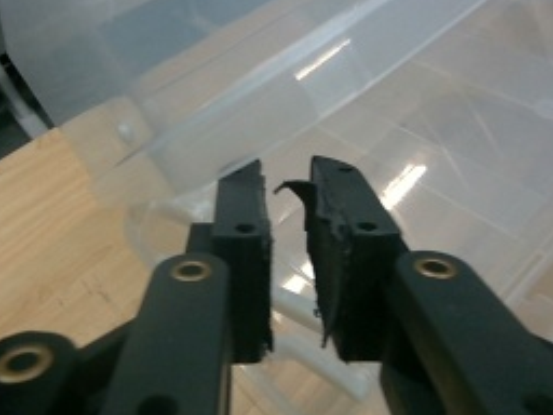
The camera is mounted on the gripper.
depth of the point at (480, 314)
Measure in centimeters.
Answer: I'd say 6.7 centimeters.
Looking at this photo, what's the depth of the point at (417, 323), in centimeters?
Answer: 6.9 centimeters, roughly.
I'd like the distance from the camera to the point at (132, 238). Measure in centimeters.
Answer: Roughly 34.5 centimeters.
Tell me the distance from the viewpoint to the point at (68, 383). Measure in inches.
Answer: Its depth is about 2.3 inches.
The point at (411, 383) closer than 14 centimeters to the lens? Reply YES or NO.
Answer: YES
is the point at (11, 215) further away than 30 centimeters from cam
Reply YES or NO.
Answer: YES
